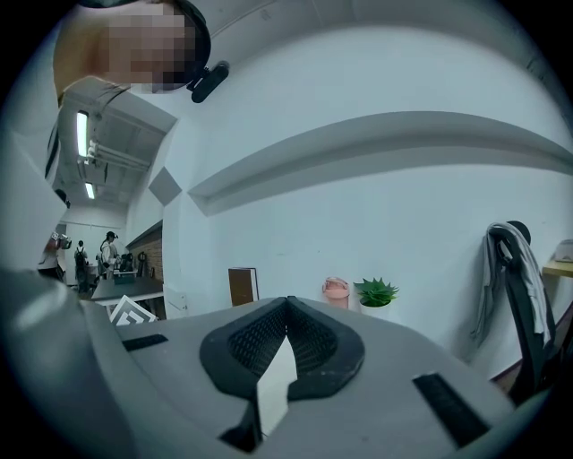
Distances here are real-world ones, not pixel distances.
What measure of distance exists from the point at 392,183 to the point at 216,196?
3.182ft

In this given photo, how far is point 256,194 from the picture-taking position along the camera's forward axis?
0.686 m

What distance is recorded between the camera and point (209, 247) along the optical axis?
83.1 centimetres

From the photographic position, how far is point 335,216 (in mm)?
516

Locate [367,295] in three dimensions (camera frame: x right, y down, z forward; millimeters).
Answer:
(255, 209, 367)

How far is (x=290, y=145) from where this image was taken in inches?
19.42

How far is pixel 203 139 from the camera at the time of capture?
0.734 metres

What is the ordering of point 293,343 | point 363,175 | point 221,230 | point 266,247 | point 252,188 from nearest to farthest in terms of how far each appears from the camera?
point 293,343
point 363,175
point 266,247
point 252,188
point 221,230

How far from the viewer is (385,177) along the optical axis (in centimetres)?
44.0

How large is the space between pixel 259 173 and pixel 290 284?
577 mm

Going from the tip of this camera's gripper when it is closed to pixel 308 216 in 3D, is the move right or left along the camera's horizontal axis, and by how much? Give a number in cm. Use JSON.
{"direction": "right", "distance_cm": 9.8}

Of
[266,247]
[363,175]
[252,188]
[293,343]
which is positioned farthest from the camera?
[252,188]

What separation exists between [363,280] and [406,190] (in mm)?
382

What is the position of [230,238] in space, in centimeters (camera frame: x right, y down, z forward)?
(-32.5, 5.5, 74.6)

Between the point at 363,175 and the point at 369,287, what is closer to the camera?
the point at 369,287

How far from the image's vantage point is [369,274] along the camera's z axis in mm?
447

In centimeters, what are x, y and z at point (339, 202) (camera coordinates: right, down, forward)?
(21.0, -10.9, 51.2)

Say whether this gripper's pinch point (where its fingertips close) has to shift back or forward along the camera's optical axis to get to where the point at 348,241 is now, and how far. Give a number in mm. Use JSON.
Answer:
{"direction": "forward", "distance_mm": 382}

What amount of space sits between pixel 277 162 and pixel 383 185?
0.472 metres

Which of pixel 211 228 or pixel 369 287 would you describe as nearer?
pixel 369 287

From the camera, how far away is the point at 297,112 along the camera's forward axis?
0.443m

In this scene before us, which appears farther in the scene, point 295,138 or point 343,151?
point 343,151

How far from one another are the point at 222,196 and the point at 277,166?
0.419 meters

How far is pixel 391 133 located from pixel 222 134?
2.746ft

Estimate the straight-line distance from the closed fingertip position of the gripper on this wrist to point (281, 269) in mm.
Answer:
508

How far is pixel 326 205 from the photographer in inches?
21.03

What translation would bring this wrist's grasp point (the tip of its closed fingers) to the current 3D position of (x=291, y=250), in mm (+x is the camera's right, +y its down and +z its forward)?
(27, 39, 479)
